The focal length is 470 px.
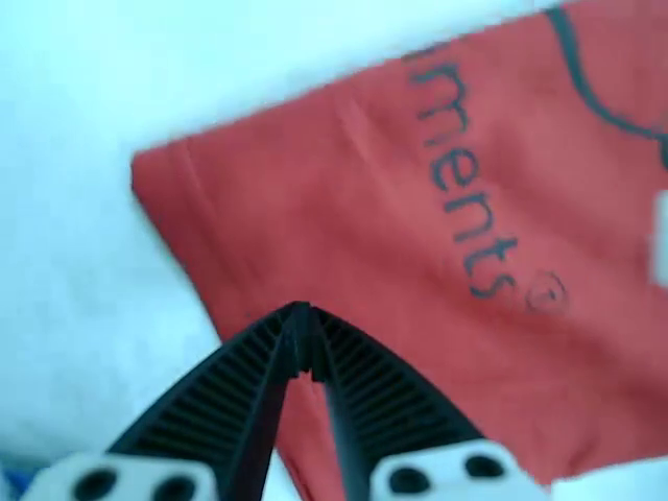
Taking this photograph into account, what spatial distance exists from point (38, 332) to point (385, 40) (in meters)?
0.15

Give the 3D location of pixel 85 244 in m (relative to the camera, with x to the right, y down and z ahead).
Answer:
(-0.079, -0.002, 0.151)

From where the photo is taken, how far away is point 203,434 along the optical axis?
8.5 centimetres

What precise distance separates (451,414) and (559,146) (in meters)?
0.09

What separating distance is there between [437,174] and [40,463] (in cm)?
18.1

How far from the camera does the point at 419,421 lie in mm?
88

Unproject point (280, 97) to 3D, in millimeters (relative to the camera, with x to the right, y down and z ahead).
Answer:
(-15, -44, 137)

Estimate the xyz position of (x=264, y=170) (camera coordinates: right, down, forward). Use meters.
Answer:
(-0.021, -0.024, 0.143)

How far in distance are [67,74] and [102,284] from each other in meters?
0.07

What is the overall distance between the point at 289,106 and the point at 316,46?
0.059ft

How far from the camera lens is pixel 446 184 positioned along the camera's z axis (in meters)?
0.14

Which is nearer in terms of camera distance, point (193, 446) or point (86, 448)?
point (193, 446)

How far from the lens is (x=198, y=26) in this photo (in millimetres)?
132

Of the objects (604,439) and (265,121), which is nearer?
(265,121)

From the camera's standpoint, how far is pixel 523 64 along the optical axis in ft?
0.44

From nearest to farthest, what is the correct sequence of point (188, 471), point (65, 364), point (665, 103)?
1. point (188, 471)
2. point (665, 103)
3. point (65, 364)

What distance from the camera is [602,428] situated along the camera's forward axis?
0.17 m

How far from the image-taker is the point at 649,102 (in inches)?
5.33

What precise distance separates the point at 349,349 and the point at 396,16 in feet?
0.30

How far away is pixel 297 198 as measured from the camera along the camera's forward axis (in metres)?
0.14

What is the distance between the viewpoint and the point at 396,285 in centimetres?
15.4

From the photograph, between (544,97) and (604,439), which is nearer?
(544,97)

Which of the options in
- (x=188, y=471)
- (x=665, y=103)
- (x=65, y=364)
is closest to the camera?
(x=188, y=471)
